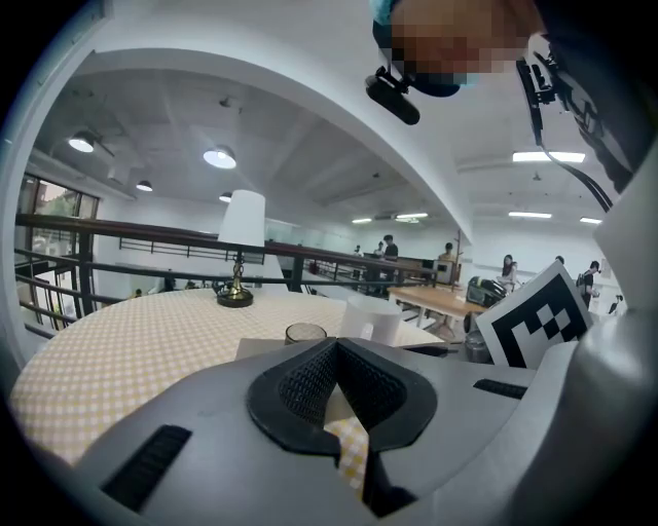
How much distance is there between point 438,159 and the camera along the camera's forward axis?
2088 mm

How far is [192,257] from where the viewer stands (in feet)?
13.29

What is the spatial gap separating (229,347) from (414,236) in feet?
20.49

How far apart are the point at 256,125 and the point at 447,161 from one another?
382.5cm

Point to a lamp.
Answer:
(238,257)

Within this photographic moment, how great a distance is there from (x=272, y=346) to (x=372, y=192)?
4.97 m

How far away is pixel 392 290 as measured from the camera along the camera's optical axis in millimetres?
1287

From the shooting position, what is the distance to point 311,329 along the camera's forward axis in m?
0.20

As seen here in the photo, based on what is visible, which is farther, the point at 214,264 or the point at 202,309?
the point at 214,264

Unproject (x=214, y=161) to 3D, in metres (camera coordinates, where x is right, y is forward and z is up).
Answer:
(-1.711, 1.703, 1.464)

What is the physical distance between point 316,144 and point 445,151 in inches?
104.38

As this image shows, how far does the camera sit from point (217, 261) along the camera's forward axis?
4.51 m

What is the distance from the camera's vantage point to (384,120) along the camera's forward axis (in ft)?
3.93

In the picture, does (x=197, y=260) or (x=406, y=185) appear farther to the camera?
(x=197, y=260)

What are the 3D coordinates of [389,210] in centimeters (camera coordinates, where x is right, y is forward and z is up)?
(212.6, 547.8, 196.3)

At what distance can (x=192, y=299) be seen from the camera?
399mm

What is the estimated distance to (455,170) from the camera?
2662 mm
